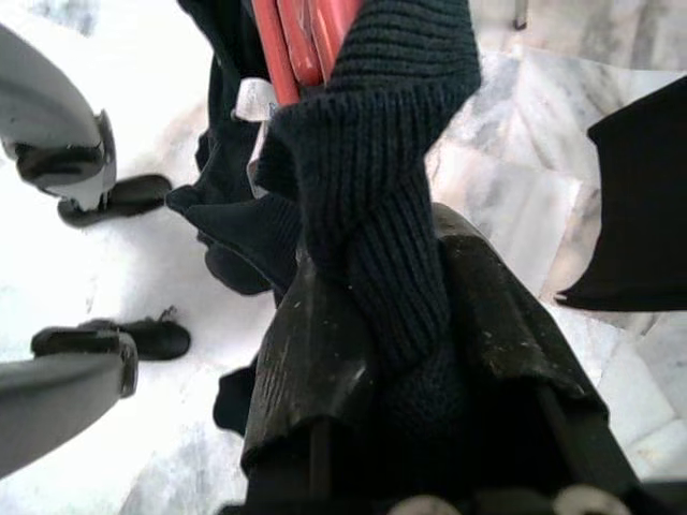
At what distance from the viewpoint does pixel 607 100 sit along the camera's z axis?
1.068m

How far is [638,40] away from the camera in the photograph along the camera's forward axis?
111.3 centimetres

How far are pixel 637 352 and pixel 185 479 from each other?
1.003 m

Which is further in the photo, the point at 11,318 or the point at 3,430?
the point at 11,318

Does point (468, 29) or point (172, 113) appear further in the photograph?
point (172, 113)

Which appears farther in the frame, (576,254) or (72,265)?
(576,254)

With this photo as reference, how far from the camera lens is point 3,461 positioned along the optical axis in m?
0.276

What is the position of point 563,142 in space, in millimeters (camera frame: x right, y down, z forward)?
(526, -259, 1027)

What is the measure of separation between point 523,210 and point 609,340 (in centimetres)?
35.9

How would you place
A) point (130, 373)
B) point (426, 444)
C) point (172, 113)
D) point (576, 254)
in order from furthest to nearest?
point (576, 254)
point (172, 113)
point (130, 373)
point (426, 444)

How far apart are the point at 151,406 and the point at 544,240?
879mm

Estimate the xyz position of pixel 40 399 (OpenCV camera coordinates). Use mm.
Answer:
(-217, 107, 308)

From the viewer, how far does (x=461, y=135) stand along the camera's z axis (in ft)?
3.208

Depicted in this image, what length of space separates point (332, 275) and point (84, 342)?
0.461 metres

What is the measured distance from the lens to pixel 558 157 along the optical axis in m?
1.019

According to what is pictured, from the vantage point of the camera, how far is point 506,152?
0.993 m

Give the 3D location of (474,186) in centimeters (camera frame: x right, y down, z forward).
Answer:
(29.6, -14.4, 96.7)

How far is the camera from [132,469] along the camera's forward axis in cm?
73.9

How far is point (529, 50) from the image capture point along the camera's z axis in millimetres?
1043

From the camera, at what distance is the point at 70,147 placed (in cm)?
41.1

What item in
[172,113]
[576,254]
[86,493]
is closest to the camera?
[86,493]

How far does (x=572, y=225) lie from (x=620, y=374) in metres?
0.357

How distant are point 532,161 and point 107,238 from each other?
2.997ft
